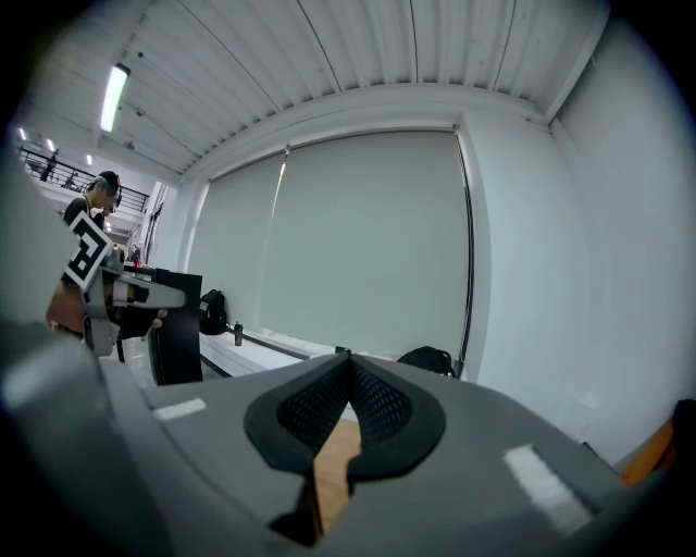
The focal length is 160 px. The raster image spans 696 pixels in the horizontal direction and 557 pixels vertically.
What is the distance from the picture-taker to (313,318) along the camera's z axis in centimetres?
125.7

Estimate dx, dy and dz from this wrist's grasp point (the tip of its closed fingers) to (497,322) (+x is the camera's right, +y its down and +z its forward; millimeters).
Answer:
(813, 207, 611)

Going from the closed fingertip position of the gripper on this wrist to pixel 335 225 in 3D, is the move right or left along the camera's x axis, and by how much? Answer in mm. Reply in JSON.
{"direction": "left", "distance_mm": 124}

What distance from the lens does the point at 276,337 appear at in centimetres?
155.5

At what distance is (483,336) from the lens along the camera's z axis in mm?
762

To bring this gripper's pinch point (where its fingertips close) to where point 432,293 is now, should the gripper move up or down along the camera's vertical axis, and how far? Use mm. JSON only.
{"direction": "down", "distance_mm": 65}

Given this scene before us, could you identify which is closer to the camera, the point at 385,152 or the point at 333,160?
the point at 385,152

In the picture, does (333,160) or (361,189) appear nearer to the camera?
(361,189)

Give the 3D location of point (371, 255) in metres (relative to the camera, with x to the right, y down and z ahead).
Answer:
(0.140, -0.149, 1.175)

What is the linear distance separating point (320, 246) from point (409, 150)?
3.668 ft

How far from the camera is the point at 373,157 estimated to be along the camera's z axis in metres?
1.236

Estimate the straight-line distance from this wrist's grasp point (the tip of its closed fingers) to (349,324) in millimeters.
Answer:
1114

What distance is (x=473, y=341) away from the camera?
2.853ft

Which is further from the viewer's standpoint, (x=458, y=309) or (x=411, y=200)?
(x=411, y=200)

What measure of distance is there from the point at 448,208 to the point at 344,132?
1221 millimetres

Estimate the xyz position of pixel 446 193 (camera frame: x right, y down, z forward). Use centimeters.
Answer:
(70.9, -62.1, 106.2)

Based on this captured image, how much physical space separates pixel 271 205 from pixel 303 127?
870 mm

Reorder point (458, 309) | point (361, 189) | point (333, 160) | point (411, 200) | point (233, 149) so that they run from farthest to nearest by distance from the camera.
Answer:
point (233, 149) → point (333, 160) → point (361, 189) → point (411, 200) → point (458, 309)

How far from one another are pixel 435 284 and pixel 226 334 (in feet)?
7.004

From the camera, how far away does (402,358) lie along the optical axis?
94.5 cm

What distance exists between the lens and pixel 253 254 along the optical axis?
1508mm

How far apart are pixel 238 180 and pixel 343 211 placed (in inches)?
66.55

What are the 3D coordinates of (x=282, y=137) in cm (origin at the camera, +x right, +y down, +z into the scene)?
(-76.2, -151.0, 140.5)

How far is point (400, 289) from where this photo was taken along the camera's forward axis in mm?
1103

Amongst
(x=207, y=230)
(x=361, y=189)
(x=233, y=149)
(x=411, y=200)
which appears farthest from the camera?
(x=207, y=230)

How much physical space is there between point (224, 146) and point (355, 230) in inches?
91.58

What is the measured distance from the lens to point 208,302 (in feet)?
4.758
